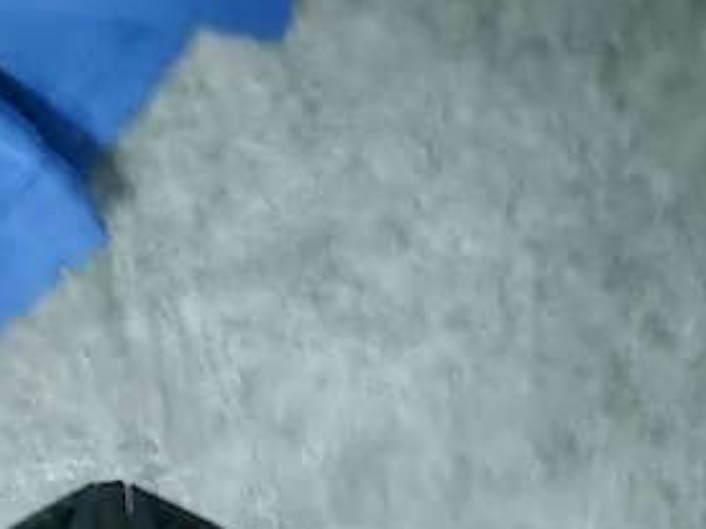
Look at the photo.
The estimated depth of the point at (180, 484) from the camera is 23.7cm.
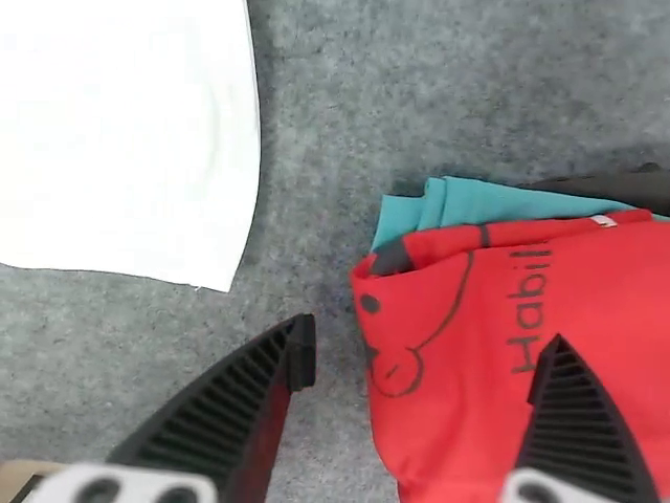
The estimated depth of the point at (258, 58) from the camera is 22.6cm.
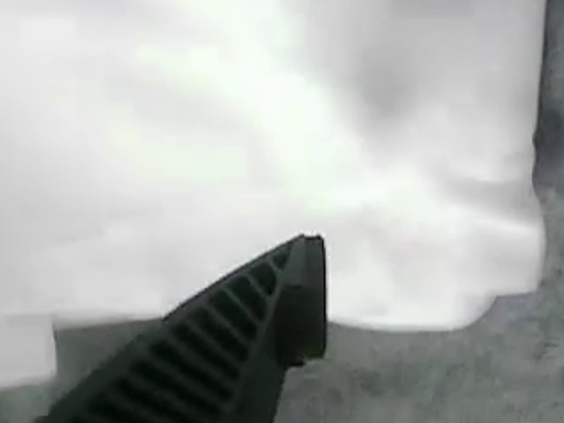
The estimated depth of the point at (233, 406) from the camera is 9.7cm.
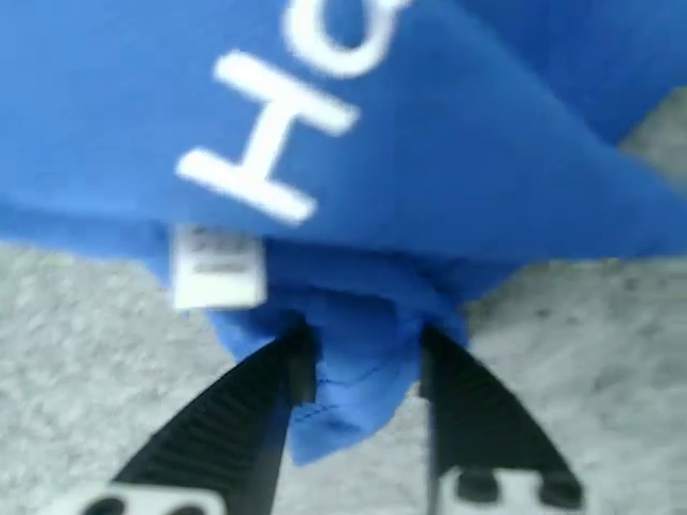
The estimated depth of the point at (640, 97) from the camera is 10.1cm.
